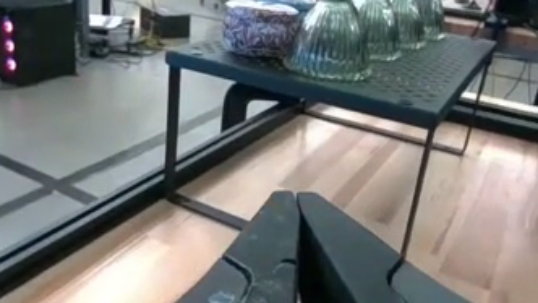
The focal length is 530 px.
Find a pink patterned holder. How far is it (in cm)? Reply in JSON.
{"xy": [261, 25], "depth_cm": 42.2}
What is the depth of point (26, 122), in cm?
253.3
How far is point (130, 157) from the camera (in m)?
2.280
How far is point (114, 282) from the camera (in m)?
0.369
